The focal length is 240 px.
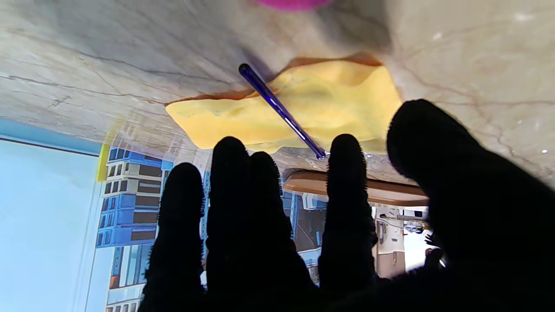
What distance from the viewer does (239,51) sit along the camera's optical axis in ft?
0.36

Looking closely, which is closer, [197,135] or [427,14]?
[427,14]

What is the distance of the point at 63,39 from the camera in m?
0.12

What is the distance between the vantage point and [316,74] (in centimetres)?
11.9

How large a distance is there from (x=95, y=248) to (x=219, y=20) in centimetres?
45.2

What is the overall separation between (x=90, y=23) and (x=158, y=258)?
0.11m

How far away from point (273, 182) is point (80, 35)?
0.12 meters

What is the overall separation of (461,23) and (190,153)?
35.6cm

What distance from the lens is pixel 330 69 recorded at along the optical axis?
0.11m

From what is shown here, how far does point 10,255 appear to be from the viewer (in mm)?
312

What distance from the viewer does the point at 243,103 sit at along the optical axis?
0.16 meters

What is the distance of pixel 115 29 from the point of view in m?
0.11

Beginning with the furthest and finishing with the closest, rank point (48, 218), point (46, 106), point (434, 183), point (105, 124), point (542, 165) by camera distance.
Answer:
point (48, 218), point (105, 124), point (46, 106), point (542, 165), point (434, 183)

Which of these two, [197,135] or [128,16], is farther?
[197,135]

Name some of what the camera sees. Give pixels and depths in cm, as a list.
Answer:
- rod (282,110): 15.7 cm
- cloth (338,99): 13.9 cm

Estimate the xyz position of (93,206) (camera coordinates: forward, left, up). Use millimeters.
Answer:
(391, 307, -84)

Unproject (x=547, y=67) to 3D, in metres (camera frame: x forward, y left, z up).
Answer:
(0.092, -0.108, 0.035)

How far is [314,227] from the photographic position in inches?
39.57
